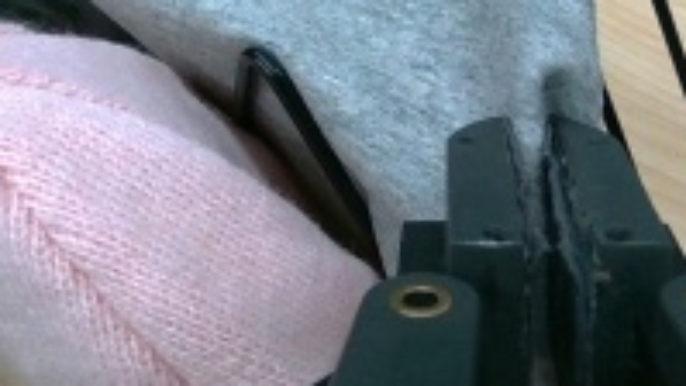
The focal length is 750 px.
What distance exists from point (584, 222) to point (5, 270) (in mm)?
72

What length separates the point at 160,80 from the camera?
116 millimetres

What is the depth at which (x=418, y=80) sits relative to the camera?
0.404ft

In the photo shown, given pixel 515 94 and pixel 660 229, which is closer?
pixel 660 229

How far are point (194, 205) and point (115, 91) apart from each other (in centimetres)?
2.4

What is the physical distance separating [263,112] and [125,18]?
0.038 m

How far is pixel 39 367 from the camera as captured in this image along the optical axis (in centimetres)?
10.8

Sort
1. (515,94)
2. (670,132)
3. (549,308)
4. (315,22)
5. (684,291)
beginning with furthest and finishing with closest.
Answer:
1. (670,132)
2. (315,22)
3. (515,94)
4. (549,308)
5. (684,291)

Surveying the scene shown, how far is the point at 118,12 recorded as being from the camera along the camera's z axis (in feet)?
0.506

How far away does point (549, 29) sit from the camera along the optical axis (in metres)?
0.113

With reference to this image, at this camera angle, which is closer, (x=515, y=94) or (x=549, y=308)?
(x=549, y=308)

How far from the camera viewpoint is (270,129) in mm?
140

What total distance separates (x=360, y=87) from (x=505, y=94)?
0.080 ft

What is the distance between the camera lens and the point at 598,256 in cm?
7.4

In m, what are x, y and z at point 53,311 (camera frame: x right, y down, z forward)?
(-0.036, 0.015, 0.102)

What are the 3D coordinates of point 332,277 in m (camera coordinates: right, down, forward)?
(-0.001, 0.011, 0.101)

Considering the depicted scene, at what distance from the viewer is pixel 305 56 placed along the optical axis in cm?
12.8

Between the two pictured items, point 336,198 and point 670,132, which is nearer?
point 336,198

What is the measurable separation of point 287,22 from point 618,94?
0.784 feet

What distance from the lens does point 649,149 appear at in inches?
12.15

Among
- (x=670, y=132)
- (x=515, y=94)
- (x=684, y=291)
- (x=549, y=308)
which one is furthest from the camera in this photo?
(x=670, y=132)

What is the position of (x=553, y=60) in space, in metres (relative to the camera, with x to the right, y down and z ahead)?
(0.032, -0.020, 0.109)

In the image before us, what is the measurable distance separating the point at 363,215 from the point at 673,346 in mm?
67
